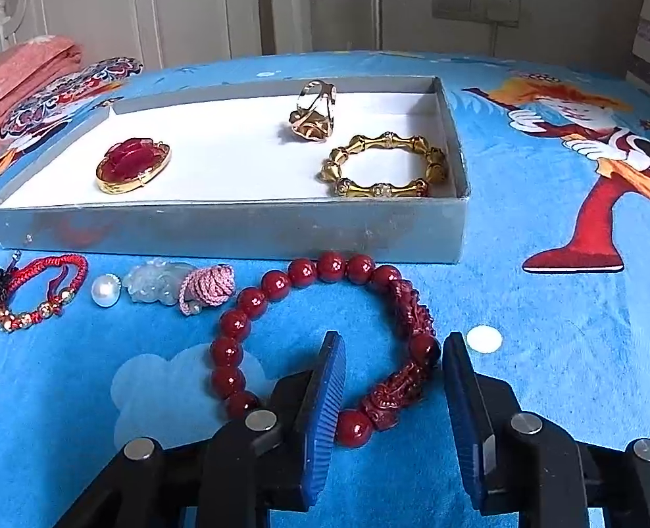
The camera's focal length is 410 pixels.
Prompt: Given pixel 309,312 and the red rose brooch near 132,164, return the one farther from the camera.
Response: red rose brooch near 132,164

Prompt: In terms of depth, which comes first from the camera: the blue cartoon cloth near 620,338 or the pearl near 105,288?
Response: blue cartoon cloth

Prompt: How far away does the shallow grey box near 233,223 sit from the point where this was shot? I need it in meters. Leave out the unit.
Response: 0.165

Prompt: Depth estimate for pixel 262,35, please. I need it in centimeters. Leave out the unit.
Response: 81.6

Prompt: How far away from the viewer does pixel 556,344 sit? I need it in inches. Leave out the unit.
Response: 5.0

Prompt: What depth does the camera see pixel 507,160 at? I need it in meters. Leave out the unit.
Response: 0.229

